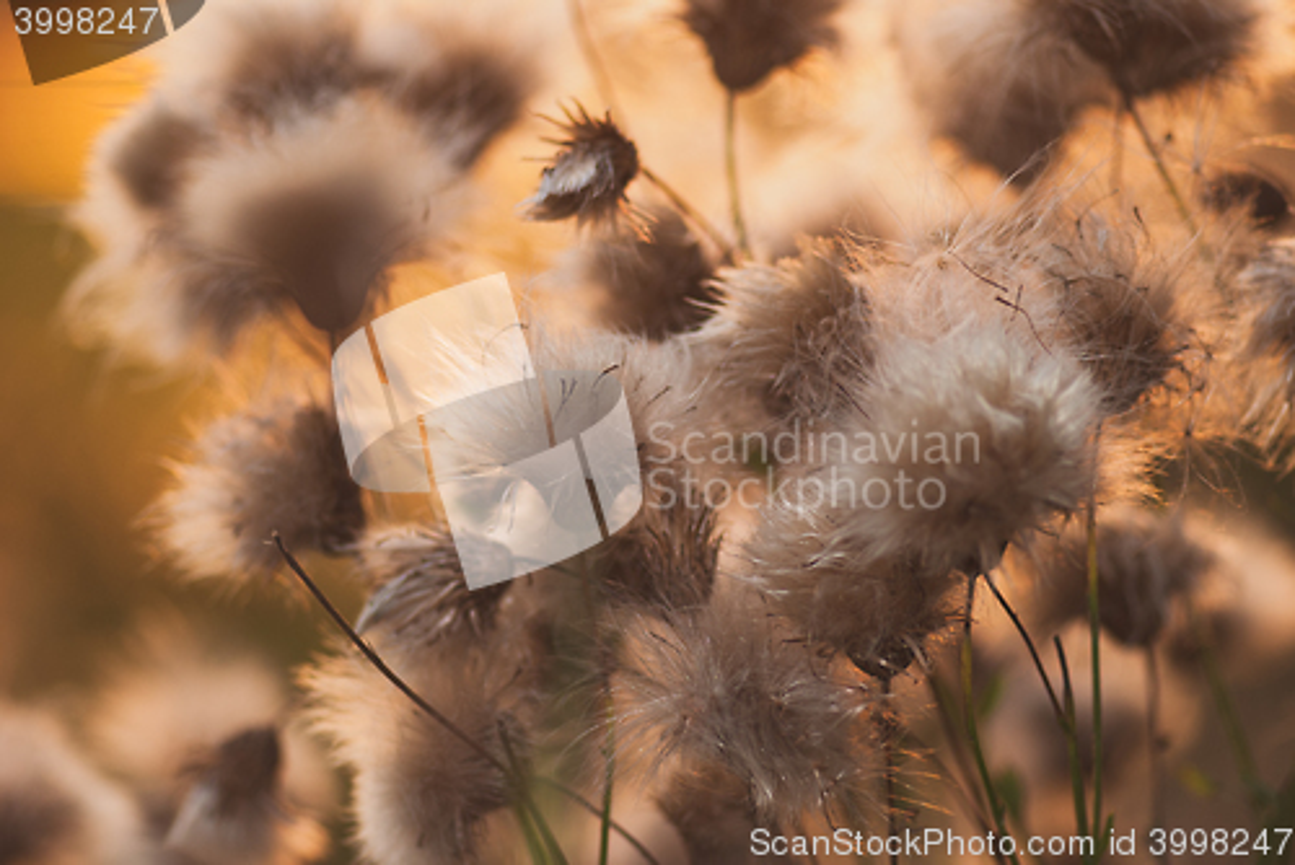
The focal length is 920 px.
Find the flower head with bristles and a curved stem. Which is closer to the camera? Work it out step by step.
Flower head with bristles: at (586, 172), depth: about 8.5 cm
Curved stem: at (734, 172), depth: about 10.7 cm
Compare the depths: 8.5 < 10.7
Closer to the camera: flower head with bristles
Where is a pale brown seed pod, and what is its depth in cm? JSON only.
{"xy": [742, 708], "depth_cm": 7.2}
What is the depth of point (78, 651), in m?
0.11
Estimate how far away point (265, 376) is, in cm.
10.2
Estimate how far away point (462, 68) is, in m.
0.10
